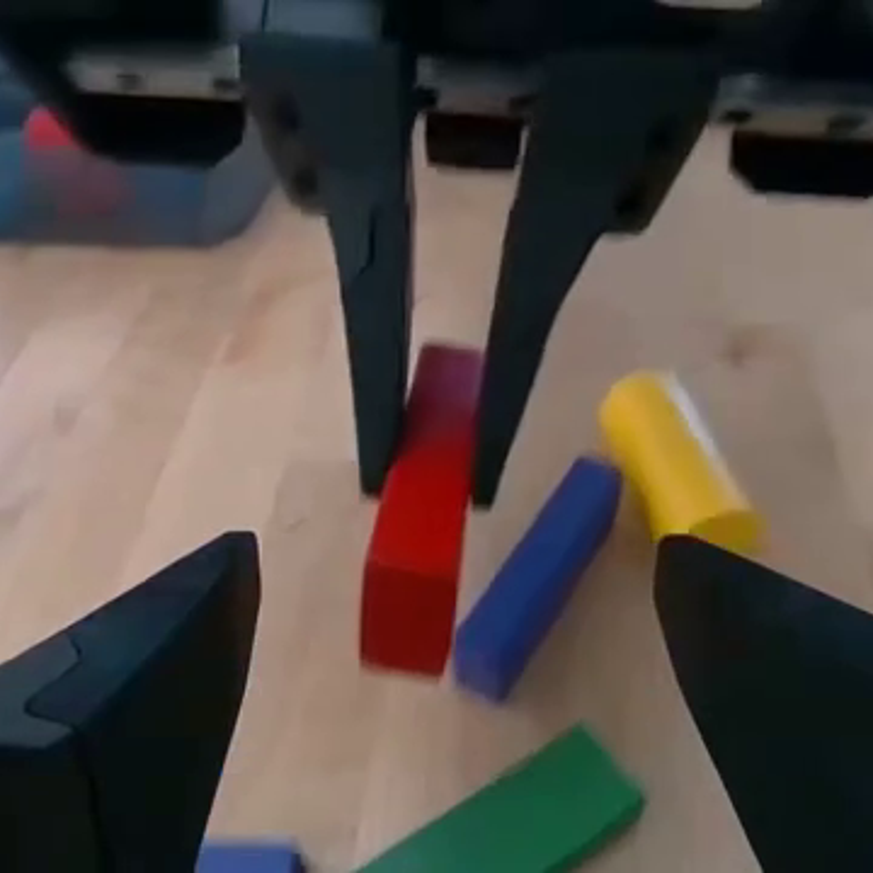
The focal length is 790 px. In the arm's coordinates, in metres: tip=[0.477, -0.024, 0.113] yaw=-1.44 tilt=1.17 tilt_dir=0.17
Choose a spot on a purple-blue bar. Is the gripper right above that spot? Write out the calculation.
Purple-blue bar: at (537, 573)
Going straight down, the gripper lands at: (461, 639)
Gap right in the image ≈ 0.022 m
Gap up in the image ≈ 0.068 m
Image right, in the arm's axes = (cos(yaw), sin(yaw)) = (cos(-1.44), sin(-1.44)) = (0.130, -0.991)
Image up, in the arm's axes = (-sin(yaw), cos(yaw)) = (0.991, 0.130)
Move = gap right × image right + gap up × image up = 0.022 × (0.130, -0.991) + 0.068 × (0.991, 0.130) = (0.070, -0.013) m
Goal = tip + move = (0.477, -0.024) + (0.070, -0.013) = (0.547, -0.037) m
Length of the move = √(0.070² + (-0.013)²) = 0.071 m
Lined up (within 0.02 m)? 0.071 ≥ 0.02, so no
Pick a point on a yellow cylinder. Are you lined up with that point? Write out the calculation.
Yellow cylinder: at (675, 459)
Going straight down, the gripper lands at: (461, 639)
Gap right in the image ≈ 0.067 m
Gap up in the image ≈ 0.099 m
Image right, in the arm's axes = (cos(yaw), sin(yaw)) = (cos(-1.44), sin(-1.44)) = (0.130, -0.991)
Image up, in the arm's axes = (-sin(yaw), cos(yaw)) = (0.991, 0.130)
Move = gap right × image right + gap up × image up = 0.067 × (0.130, -0.991) + 0.099 × (0.991, 0.130) = (0.107, -0.054) m
Goal = tip + move = (0.477, -0.024) + (0.107, -0.054) = (0.584, -0.078) m
Length of the move = √(0.107² + (-0.054)²) = 0.120 m
Lined up (within 0.02 m)? 0.120 ≥ 0.02, so no
